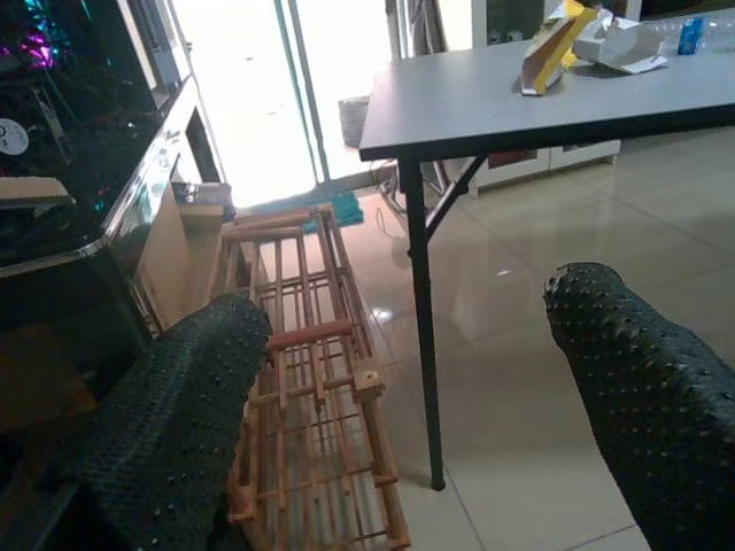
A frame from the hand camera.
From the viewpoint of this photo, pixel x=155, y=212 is 26 in away.
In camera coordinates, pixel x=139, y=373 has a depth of 3 in.
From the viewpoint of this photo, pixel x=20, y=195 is 19 in away.
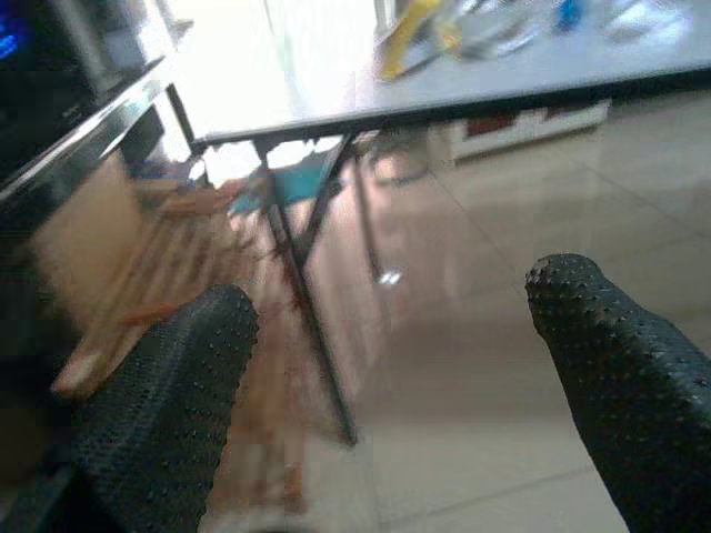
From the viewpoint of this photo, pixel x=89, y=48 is 35 in away.
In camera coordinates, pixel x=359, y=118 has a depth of 20 in.
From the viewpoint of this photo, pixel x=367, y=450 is 36 in away.
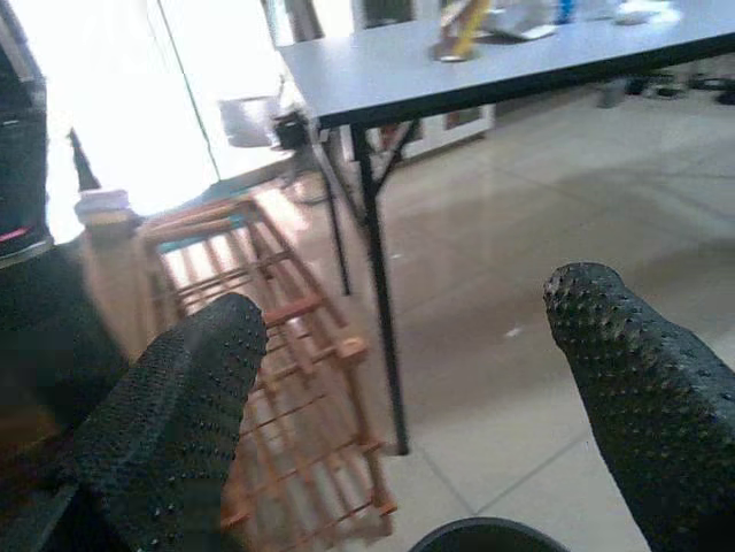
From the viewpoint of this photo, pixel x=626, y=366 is 3 in away.
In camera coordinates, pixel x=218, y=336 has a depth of 3 in.
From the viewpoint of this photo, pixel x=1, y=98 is 29 in away.
